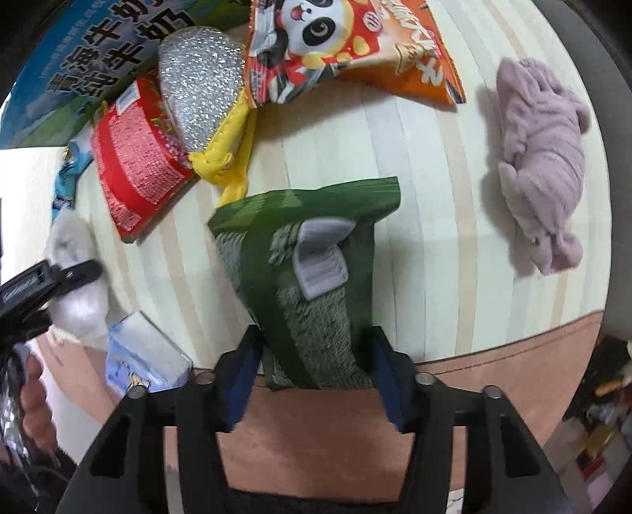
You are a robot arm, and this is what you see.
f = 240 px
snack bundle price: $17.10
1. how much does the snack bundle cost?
$17.10
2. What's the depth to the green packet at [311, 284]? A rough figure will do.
9 centimeters
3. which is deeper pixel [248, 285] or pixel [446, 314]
pixel [446, 314]
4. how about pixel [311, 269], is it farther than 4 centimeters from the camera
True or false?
true
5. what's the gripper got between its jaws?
a green snack-style packet
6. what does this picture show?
a black gripper closing on a green packet on a striped table cover, with other packets and a lilac cloth roll around it.
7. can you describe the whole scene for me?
a round-edged table with a pale striped cover is seen from above, with colourful packets, a silver and yellow item and a rolled lilac cloth on it. a black gripper reaches in from the bottom around a green packet. at the left edge there's another black device and part of someone's hand.
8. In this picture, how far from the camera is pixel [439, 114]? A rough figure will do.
10 centimeters
